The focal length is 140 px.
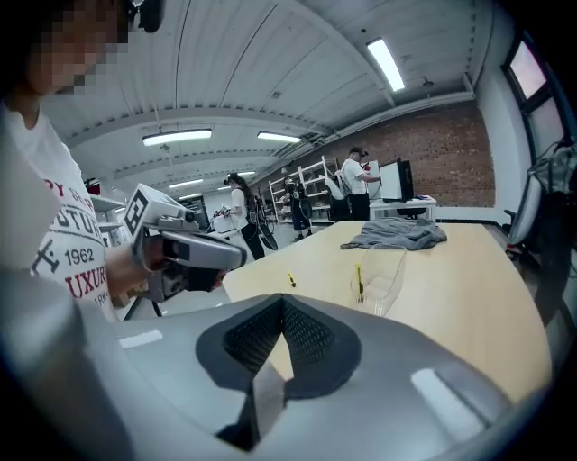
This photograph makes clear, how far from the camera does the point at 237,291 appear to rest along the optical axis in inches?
18.50

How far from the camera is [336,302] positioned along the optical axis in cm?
32.2

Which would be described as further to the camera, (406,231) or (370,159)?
(370,159)

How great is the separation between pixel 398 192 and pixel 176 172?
5792mm

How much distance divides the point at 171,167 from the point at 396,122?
20.802 ft

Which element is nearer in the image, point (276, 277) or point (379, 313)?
point (379, 313)

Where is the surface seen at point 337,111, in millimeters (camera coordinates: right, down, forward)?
(1221, -2822, 2551)

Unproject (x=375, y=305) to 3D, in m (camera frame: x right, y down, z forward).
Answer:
(0.195, 0.169, 0.245)

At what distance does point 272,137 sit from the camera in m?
2.818

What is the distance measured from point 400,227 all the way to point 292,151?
4.484 m

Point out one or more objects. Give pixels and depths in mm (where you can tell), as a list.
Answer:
- grey cloth [394,234]: 571 mm
- clear box [378,275]
- utility knife [291,280]: 459 mm

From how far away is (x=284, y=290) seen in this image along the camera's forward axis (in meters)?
0.427

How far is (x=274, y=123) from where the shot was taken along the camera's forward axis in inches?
103.05

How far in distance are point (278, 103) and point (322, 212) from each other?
358.4 cm

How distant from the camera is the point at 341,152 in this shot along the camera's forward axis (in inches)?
142.47

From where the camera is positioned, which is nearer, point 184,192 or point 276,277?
point 276,277

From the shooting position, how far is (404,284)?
295 mm

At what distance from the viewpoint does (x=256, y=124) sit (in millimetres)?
2564
